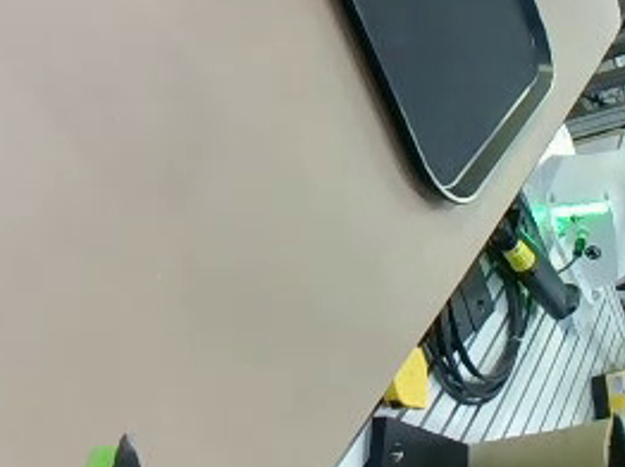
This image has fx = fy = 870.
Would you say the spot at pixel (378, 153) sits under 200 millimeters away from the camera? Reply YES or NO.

NO

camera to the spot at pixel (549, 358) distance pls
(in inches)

42.4

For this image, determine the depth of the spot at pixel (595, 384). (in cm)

119.6

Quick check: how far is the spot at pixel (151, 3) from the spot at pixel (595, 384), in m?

0.973

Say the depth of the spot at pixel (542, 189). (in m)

1.138

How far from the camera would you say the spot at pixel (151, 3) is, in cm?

42.4

